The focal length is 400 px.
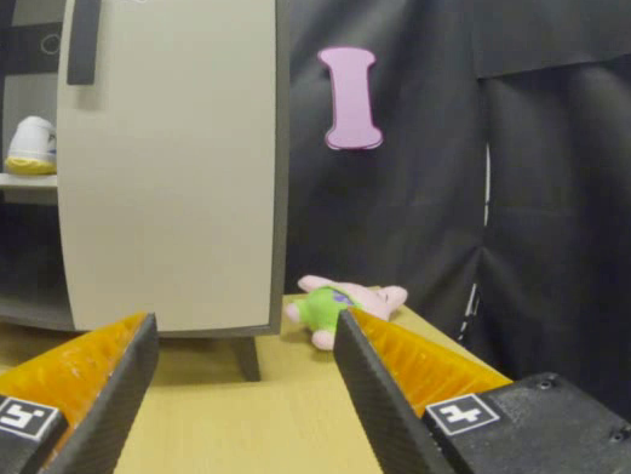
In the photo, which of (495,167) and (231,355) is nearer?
(231,355)

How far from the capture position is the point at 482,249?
1199 millimetres

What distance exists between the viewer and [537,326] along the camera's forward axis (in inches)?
40.43

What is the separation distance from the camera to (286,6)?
15.18 inches

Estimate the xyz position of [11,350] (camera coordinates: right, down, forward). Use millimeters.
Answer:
(-458, 239, 458)

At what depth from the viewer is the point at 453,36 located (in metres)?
1.014

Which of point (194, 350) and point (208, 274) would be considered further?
point (194, 350)

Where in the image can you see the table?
(231, 473)

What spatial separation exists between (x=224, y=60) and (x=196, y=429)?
0.500 meters

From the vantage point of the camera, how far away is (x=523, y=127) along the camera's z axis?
0.968 meters

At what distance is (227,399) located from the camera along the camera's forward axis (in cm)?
48.6

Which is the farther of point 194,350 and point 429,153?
point 429,153

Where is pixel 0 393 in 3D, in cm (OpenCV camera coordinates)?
(-8.0, 5.6, 7.3)

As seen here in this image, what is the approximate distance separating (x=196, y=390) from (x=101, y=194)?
0.332 meters

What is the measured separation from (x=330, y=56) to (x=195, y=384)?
2.955 feet

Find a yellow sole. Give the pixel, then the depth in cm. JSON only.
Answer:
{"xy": [30, 166], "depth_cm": 35.2}

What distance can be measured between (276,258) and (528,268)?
2.974ft

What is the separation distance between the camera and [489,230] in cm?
116.4

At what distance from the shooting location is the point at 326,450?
0.402m
